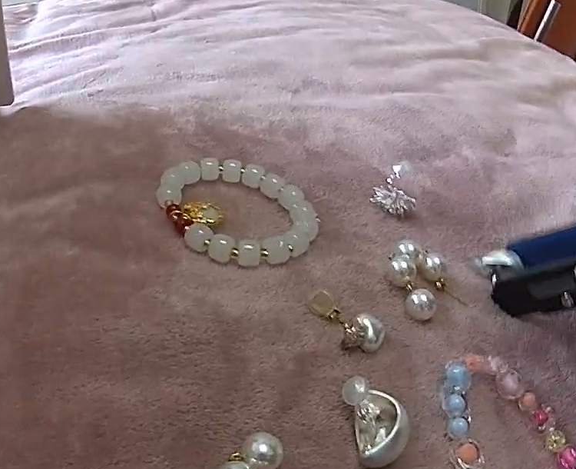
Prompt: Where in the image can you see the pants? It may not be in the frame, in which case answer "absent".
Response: absent

Prompt: Guess how far the silver snowflake earring is from the lens. I need it in m. Round it. Reply in plain English. It may not be in the frame, in which case answer "absent".
Response: Maybe 0.22 meters.

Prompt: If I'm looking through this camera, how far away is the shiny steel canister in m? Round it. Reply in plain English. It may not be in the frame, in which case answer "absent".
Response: absent

Prompt: Work out how far the spot at pixel <466, 296> is from the spot at pixel <382, 31>. I need it in m. Round it. Reply in plain English.
Response: Roughly 0.38 meters in a straight line.

